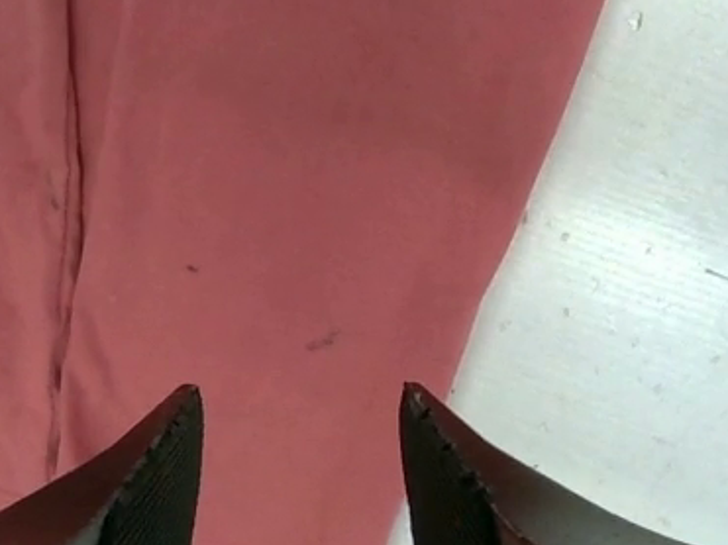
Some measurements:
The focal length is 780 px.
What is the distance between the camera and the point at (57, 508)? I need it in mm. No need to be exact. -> Its depth is about 85 mm.
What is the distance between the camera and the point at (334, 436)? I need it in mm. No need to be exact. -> Its depth is about 282 mm.
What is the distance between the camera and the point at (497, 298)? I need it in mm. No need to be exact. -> Its depth is about 256 mm.
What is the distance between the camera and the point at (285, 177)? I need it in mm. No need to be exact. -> Its depth is about 245 mm.
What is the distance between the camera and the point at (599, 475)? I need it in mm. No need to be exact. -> Its depth is about 279 mm.
